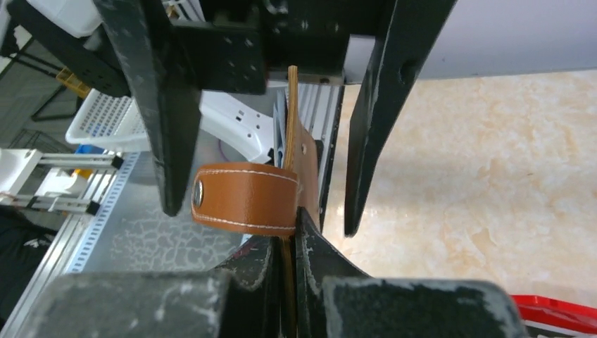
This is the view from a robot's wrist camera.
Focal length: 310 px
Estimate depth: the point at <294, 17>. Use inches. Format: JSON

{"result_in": 5.3}

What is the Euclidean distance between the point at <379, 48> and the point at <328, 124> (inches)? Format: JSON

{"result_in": 20.1}

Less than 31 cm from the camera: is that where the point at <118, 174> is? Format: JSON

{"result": false}

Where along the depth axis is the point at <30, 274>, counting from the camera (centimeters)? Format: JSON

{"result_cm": 70.1}

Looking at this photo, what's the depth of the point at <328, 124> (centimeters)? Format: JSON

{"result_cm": 62.5}

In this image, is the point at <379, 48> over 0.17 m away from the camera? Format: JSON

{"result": false}

